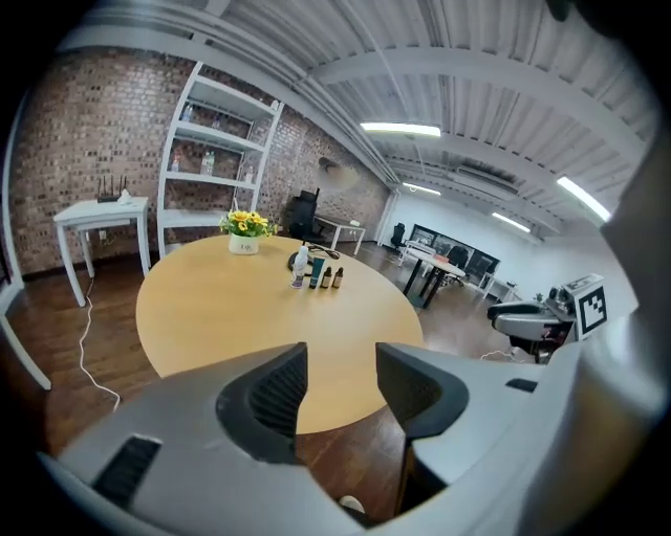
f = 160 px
What's the distance to the spot at x=290, y=179 from the camera position? Measure in feet. Number only.
8

Quick check: how far is the spot at x=325, y=203 from the spot at x=405, y=129? Measure in feet. Number only.
7

Distance of the spot at x=403, y=278 relative to the spot at x=290, y=179? Measure in feet. Number only.
10

the depth at the spot at x=403, y=278? Measure in feet. Number only.
11

Estimate the real-world distance between the spot at x=458, y=209 and the spot at x=342, y=400. Measure in feet. Number only.
20

What's the camera's distance to the spot at x=458, y=209? Measure in feet. Number only.
15

